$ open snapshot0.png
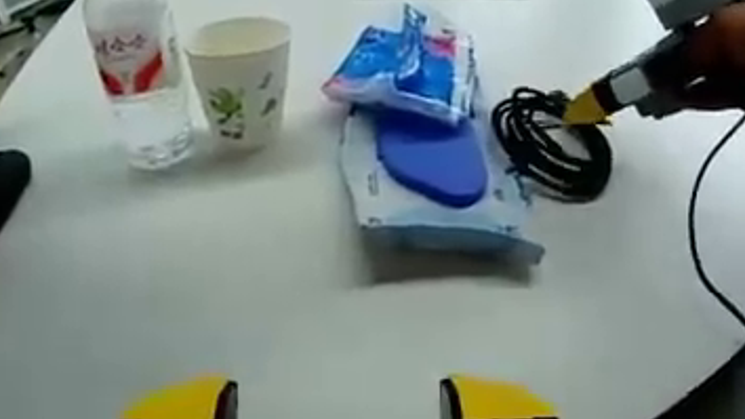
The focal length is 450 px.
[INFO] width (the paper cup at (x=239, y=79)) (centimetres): 6.1
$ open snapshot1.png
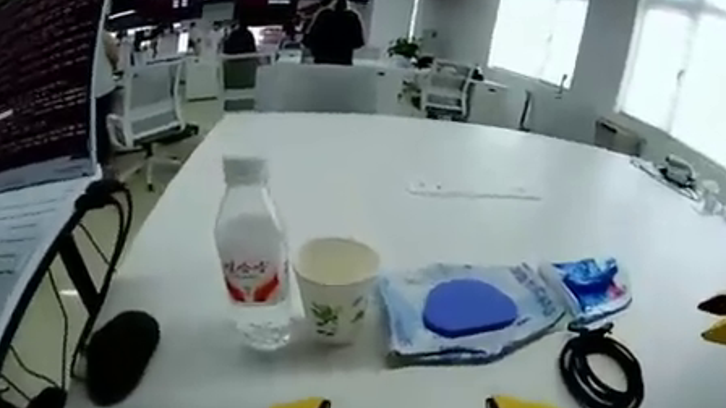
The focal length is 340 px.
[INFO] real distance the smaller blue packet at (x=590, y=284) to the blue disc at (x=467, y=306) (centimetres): 18.9
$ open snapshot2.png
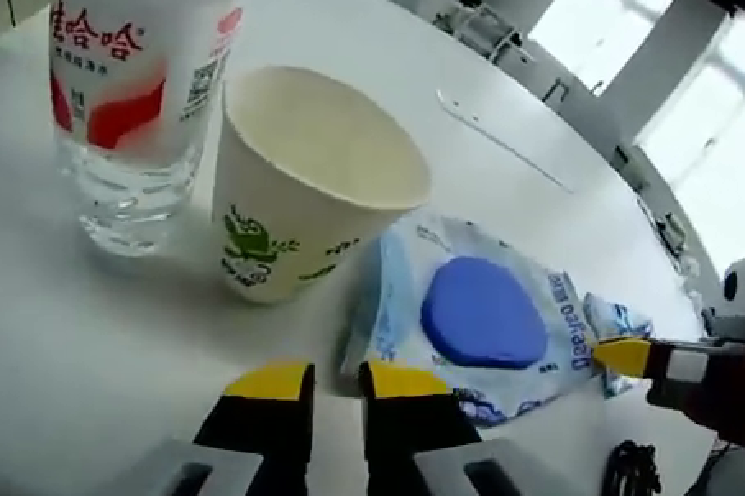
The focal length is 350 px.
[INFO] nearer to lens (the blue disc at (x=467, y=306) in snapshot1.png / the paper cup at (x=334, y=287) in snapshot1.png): paper cup
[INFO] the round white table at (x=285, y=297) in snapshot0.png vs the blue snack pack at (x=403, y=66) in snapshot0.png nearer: round white table
